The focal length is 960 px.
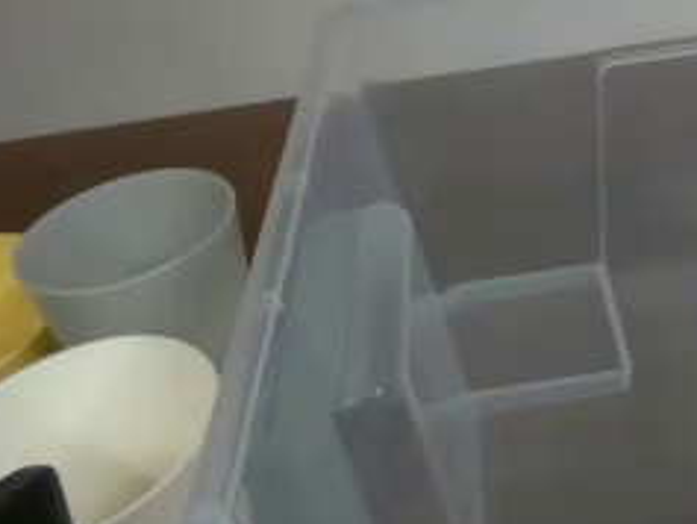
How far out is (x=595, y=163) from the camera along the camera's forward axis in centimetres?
36.6

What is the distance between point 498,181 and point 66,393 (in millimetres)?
171

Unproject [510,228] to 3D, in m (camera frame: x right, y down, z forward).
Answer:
(0.066, -0.014, 0.387)

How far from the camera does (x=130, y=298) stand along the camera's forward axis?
33.1cm

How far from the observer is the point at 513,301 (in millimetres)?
396

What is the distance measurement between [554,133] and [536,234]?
4.6 cm

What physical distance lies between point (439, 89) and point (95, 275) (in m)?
0.145

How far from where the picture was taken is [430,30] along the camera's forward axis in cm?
34.2

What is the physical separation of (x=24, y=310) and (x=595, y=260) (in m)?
0.248

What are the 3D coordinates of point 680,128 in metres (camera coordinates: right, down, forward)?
(0.128, -0.051, 0.353)

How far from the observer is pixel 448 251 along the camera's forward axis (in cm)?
39.5

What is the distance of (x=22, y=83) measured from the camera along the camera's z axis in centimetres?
65.7

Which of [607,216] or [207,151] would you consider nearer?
[607,216]

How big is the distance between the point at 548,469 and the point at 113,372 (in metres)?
0.141

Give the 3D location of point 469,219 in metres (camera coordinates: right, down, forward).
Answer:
(0.049, -0.017, 0.385)

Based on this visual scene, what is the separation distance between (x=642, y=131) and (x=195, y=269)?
0.562 feet

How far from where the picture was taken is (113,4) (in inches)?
24.42

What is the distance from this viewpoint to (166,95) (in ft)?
2.137

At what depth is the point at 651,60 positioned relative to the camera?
339 millimetres
